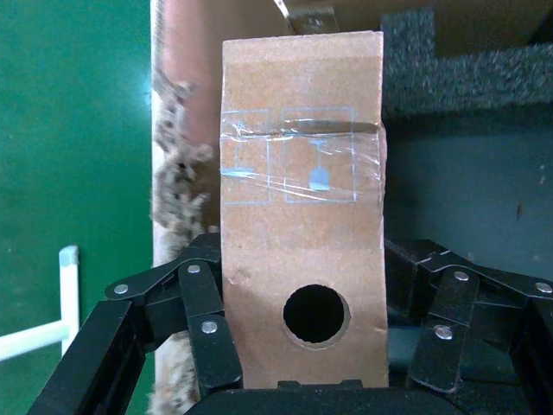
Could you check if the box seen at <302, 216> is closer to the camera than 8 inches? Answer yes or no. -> yes
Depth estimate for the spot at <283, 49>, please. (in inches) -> 5.0 inches
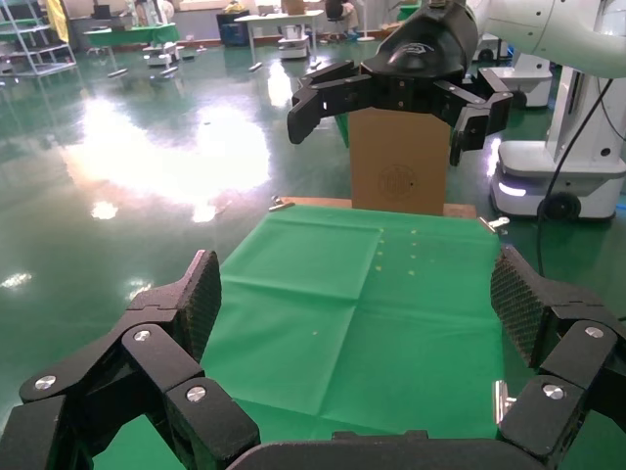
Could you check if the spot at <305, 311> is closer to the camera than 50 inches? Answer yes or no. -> yes
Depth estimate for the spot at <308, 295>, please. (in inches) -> 33.4 inches
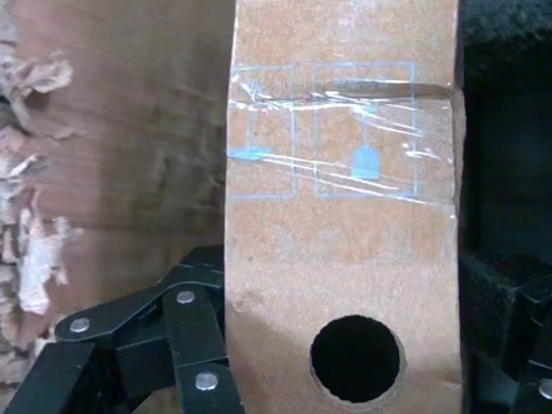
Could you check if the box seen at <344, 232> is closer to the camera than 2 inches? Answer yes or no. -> no
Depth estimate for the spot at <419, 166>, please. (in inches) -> 4.8 inches
